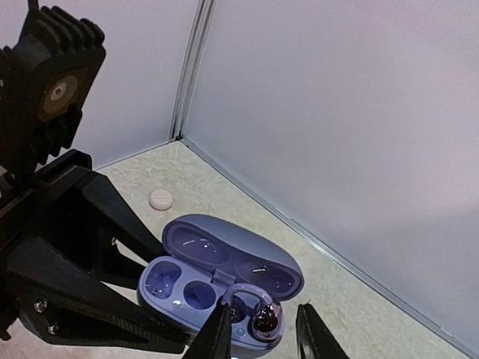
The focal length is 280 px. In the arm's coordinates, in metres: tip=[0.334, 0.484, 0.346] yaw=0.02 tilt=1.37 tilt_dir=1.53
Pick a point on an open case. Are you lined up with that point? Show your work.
Open case: at (206, 253)
Spot straight below the gripper: (261, 319)
Gap right in the image ≈ -0.024 m
Gap up in the image ≈ 0.024 m
Image right, in the arm's axes = (cos(yaw), sin(yaw)) = (cos(0.02), sin(0.02)) = (1.000, 0.020)
Image up, in the arm's axes = (-sin(yaw), cos(yaw)) = (-0.020, 1.000)
Move = gap right * image right + gap up * image up = -0.024 * (1.000, 0.020) + 0.024 * (-0.020, 1.000) = (-0.024, 0.024) m
Goal = tip + move = (0.334, 0.484) + (-0.024, 0.024) = (0.310, 0.508) m
Length of the move = sqrt((-0.024)^2 + 0.024^2) = 0.034 m
Lined up (within 0.02 m)? 0.034 >= 0.02, so no
